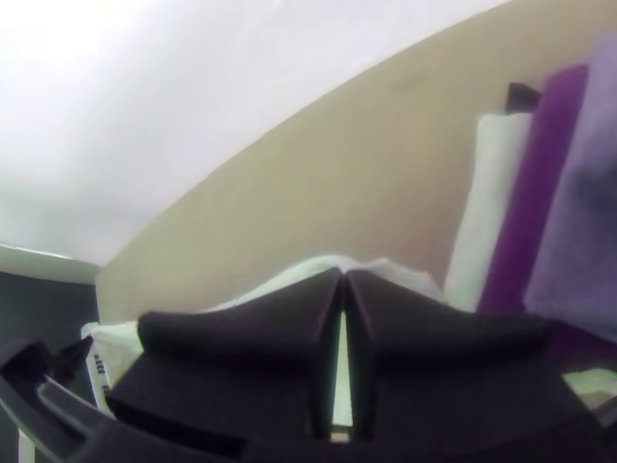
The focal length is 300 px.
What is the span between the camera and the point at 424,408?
0.033m

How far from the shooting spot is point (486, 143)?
0.448 feet

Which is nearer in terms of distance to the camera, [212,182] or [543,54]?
[543,54]

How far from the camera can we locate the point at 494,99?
0.584ft

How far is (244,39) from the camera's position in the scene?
0.981 ft

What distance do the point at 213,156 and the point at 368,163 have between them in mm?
358

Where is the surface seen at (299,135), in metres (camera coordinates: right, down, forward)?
(-0.010, -0.096, 0.286)

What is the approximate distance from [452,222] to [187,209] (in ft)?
1.112

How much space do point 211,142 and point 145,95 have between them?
0.153 m

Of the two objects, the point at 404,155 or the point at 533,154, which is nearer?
the point at 533,154

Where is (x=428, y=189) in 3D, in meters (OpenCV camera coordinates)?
(0.090, -0.030, 0.207)

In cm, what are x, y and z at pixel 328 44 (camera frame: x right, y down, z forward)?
(2.0, -24.0, 32.3)

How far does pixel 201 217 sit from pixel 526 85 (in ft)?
1.252

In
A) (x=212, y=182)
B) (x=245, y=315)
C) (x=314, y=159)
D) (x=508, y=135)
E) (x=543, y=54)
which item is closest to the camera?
(x=245, y=315)

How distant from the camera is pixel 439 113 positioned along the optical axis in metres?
0.205

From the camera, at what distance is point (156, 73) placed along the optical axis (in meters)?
0.310

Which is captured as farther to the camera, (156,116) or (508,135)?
(156,116)

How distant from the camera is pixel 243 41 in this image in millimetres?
301

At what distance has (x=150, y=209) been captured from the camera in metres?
0.641

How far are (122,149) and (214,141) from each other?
174 millimetres

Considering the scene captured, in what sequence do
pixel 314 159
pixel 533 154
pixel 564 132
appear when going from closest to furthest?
pixel 564 132
pixel 533 154
pixel 314 159

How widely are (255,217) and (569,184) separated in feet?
0.911

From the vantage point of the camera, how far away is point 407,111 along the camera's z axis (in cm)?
22.1
